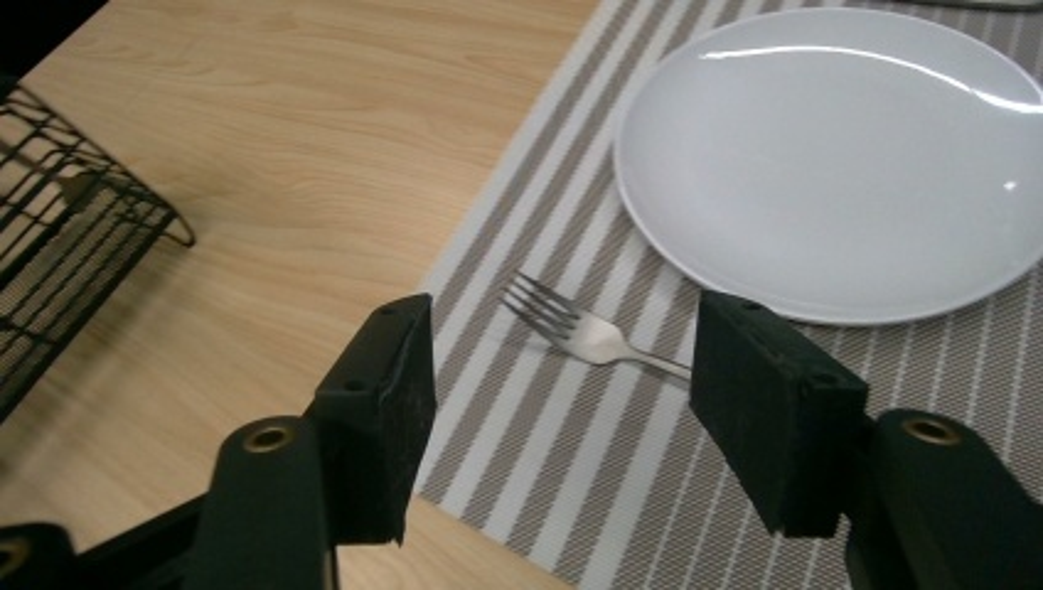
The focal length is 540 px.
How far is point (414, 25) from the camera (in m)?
0.41
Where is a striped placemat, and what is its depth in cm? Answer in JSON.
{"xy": [591, 453], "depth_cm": 23.4}
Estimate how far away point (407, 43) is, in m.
0.40
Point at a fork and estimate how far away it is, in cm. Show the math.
Location: (579, 325)
Opposite edges: (581, 359), (603, 321)
Size in the image = √((603 - 581)² + (359 - 321)²) = 44 px
True size ≈ 2.2 cm
Depth = focal length · true size / size in the image = 540 · 2.2 / 44 = 27.0 cm
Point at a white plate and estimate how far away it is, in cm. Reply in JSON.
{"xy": [835, 158], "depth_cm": 27.6}
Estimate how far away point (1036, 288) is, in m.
0.23
